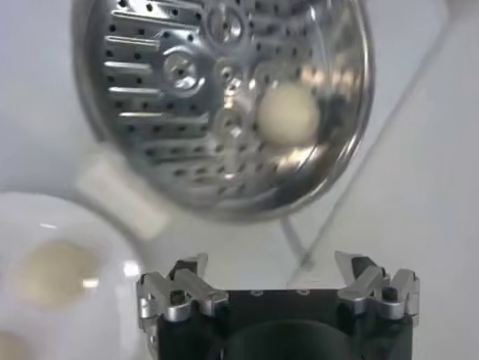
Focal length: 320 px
The baozi measures 7.0 cm across.
From the plate at (x=0, y=220) to the baozi at (x=286, y=114) it is 36.0 cm.
In camera coordinates, the steamer has a depth of 32.2 cm.
